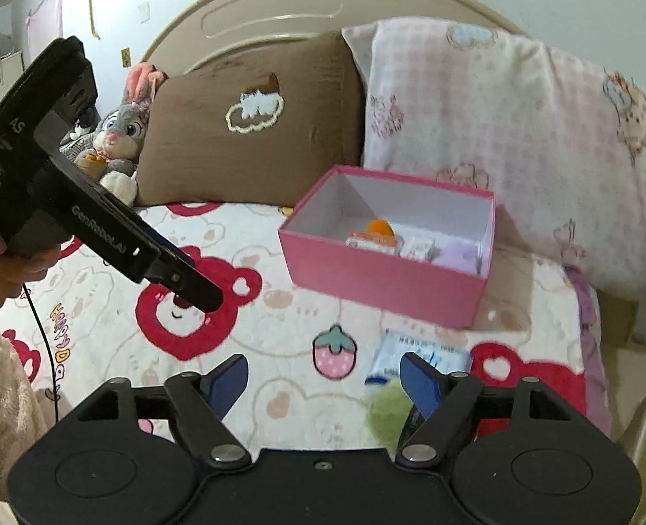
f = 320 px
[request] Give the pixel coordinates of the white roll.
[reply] I'd need a view that shows the white roll, and this one doesn't.
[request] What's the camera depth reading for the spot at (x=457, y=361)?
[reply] The spot at (x=457, y=361) sits about 35.5 cm away.
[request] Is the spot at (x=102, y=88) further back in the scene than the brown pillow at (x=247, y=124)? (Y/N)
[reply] Y
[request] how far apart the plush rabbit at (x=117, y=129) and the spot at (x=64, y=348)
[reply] ~63.6 cm
